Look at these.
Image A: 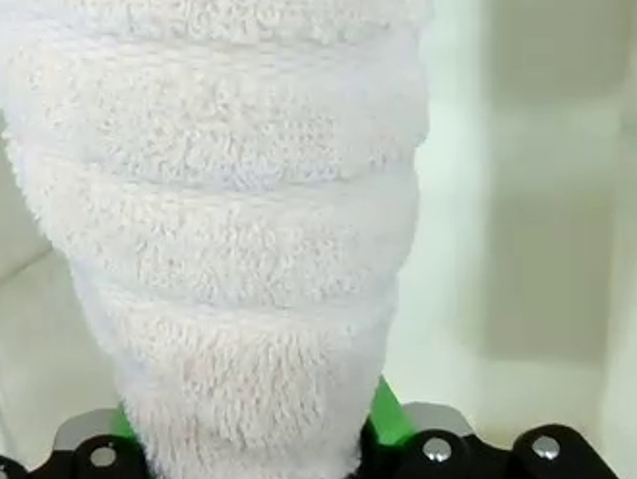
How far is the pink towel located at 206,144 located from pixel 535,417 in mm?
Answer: Roughly 273mm
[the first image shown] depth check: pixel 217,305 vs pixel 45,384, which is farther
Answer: Pixel 45,384
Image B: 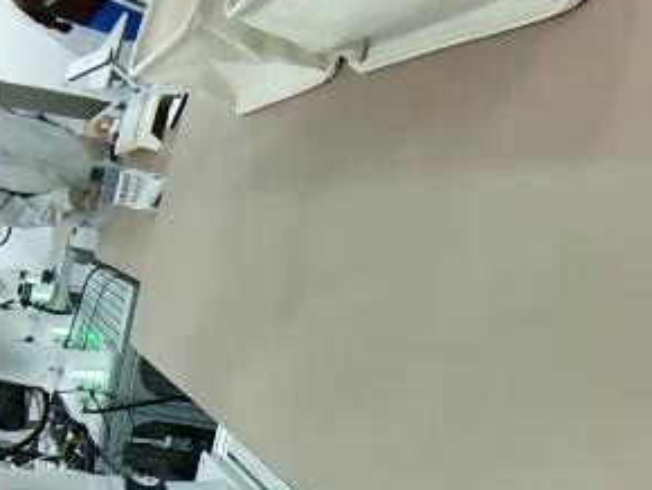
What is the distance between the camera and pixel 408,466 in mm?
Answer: Roughly 441mm
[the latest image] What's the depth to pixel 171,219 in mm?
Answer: Roughly 1089mm
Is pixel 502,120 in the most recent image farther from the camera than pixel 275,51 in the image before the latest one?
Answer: Yes
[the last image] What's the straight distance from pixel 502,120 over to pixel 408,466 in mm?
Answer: Roughly 201mm
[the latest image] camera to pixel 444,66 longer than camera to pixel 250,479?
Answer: No
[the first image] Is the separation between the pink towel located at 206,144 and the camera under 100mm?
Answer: Yes
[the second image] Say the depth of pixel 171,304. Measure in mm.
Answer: Roughly 991mm
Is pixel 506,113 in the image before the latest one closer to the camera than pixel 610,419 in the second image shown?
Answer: Yes
